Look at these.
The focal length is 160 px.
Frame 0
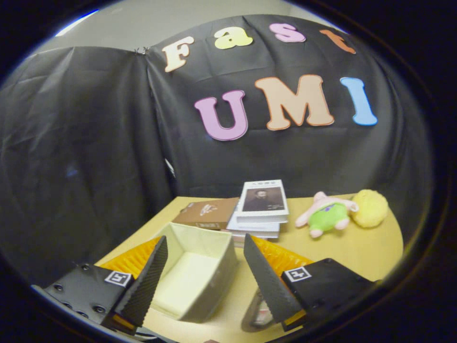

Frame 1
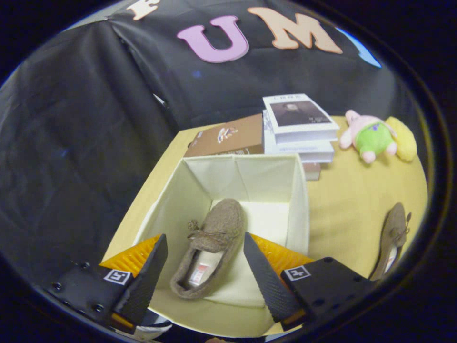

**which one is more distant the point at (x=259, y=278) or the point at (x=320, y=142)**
the point at (x=320, y=142)

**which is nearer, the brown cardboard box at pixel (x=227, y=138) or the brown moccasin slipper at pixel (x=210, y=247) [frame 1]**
the brown moccasin slipper

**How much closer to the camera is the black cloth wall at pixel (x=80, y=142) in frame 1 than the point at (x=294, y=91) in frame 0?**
261 millimetres

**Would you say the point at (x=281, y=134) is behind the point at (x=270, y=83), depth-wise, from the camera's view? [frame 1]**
no

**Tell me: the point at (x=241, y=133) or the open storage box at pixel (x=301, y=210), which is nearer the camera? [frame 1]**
the open storage box at pixel (x=301, y=210)

